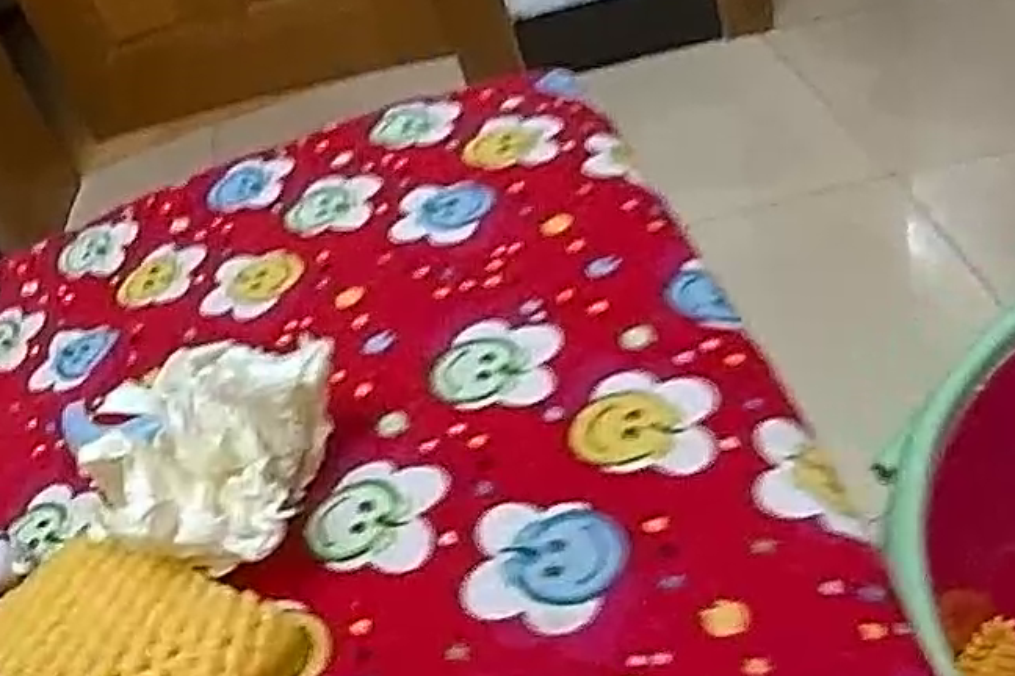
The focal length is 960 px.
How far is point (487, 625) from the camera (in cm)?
21.7
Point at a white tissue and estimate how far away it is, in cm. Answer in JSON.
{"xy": [204, 476], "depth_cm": 23.5}
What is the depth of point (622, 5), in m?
1.38
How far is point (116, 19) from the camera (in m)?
1.66
